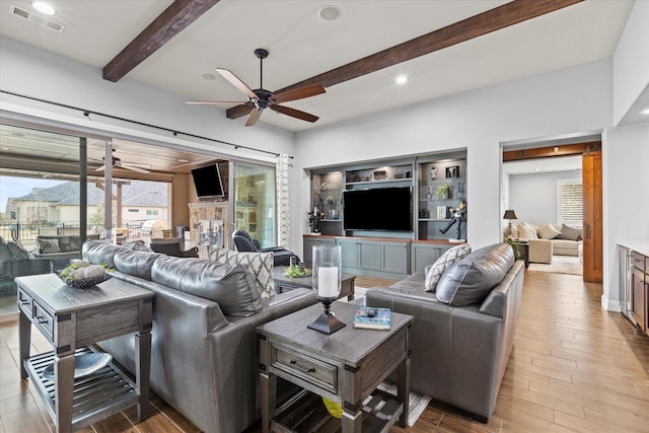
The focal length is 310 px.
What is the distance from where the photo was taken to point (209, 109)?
18.0 feet

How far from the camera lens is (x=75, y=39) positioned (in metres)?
3.45

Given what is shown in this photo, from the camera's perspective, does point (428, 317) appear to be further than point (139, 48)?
No

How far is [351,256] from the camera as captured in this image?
6414 millimetres

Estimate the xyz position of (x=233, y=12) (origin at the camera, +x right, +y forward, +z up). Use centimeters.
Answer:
(-89, 302, 199)

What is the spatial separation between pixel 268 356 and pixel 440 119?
4881 mm

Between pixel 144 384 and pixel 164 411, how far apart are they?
25 cm

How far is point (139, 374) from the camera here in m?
1.83

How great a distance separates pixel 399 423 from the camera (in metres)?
1.80

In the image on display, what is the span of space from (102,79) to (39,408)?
394cm

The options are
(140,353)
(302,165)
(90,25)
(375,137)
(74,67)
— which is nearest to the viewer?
(140,353)

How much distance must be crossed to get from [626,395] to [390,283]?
143 inches

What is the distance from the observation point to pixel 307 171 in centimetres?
728

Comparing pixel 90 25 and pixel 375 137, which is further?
pixel 375 137

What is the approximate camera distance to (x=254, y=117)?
4145 mm

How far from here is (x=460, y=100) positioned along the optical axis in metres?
4.99

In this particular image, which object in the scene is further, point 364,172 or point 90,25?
point 364,172

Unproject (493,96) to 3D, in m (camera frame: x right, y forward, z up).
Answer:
(2.57, 4.69, 1.82)

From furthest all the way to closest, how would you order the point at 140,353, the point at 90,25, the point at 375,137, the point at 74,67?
the point at 375,137
the point at 74,67
the point at 90,25
the point at 140,353

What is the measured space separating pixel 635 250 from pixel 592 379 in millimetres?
1727

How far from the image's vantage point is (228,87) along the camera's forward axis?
4.82 meters

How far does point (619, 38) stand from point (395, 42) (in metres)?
2.48

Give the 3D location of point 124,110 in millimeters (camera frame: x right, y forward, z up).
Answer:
(-2848, 4391, 1514)
